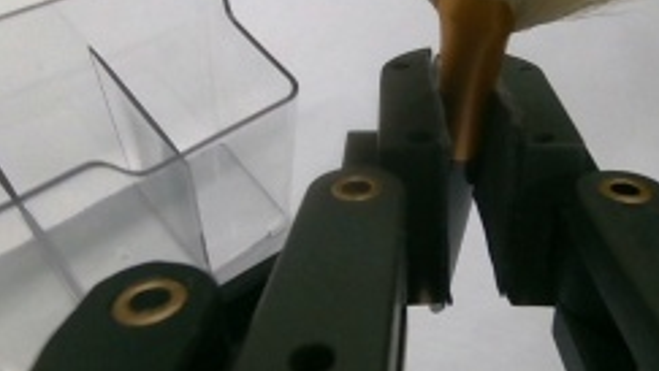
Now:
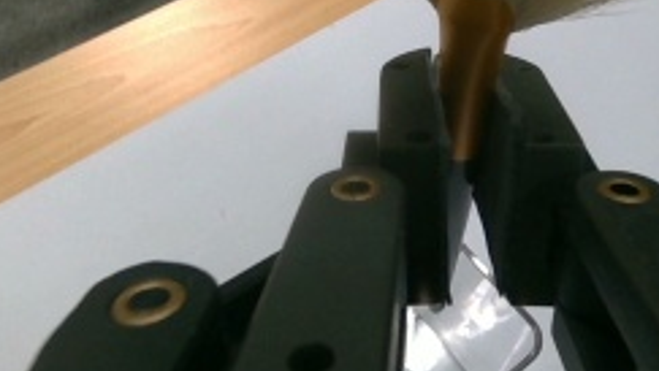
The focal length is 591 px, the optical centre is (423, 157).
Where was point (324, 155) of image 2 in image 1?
[150, 24]
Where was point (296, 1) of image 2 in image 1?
out of view
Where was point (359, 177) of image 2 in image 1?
on the gripper
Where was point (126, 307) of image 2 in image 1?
on the gripper
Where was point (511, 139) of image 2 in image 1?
on the gripper
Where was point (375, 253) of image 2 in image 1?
on the gripper
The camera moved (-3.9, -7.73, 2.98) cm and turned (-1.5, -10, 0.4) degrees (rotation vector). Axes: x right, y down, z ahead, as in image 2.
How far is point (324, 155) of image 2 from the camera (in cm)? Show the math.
Same point in image 1: (150, 24)
Lens distortion: small
Without the rotation = (150, 24) rotated by (1.5, 10, -0.4) degrees = (265, 18)
Disparity in y = 18 - 155 = -137 px
Pixels from centre = 18 - 157 = -139 px
Depth = (focal length * move down - pixels from centre * move ahead) / disparity = (591 * (-7.73) - (-139) * 2.98) / (-137) = (-4568.43 - (-414.22)) / (-137) = -4154.21 / (-137) = 30.3 cm
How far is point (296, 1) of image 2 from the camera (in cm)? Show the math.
Same point in image 1: out of view, so can't triangulate
Estimated depth: about 39.2 cm
